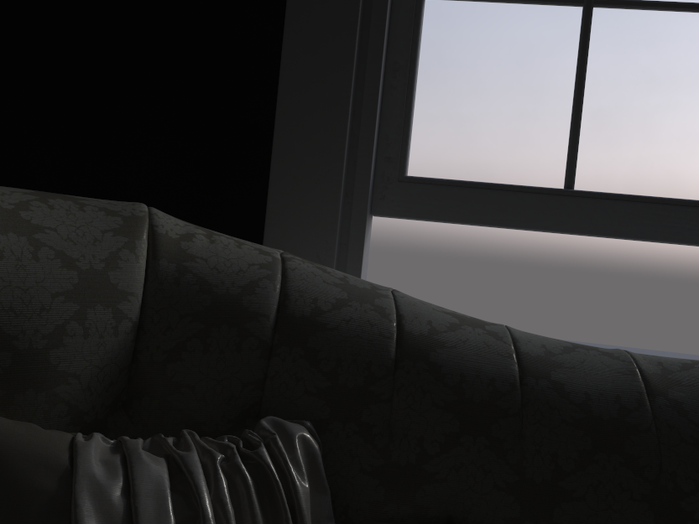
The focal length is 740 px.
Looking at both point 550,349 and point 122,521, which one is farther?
point 550,349

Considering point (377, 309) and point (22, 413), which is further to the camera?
point (377, 309)

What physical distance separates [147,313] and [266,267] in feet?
0.72

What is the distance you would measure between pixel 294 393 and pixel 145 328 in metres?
0.25

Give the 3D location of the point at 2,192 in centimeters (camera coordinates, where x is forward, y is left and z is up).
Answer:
(115, 53, 11)

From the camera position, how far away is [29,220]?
3.63ft

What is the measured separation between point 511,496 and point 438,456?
12 centimetres

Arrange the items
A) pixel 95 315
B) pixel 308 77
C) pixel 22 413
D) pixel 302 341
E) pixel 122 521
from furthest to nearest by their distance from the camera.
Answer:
pixel 308 77 → pixel 302 341 → pixel 95 315 → pixel 22 413 → pixel 122 521

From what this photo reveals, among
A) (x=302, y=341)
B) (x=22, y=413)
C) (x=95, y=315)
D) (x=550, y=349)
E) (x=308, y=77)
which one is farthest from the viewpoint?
(x=308, y=77)

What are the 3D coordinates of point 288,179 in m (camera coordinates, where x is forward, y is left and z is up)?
(1.77, 0.15, 0.20)

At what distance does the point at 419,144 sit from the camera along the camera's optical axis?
1830mm

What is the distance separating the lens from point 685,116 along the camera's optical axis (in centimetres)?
173

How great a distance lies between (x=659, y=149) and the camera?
1740mm

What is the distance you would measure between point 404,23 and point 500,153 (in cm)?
39

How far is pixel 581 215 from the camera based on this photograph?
174 centimetres

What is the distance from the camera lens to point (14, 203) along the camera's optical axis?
113 cm

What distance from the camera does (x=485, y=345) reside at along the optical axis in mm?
1253

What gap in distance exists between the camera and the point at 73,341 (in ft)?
3.48

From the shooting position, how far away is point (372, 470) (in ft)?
3.75

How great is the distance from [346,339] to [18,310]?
0.49 meters

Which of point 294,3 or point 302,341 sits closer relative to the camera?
point 302,341

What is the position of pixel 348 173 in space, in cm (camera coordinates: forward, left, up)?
(180, 0, 21)

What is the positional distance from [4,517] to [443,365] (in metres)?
0.66
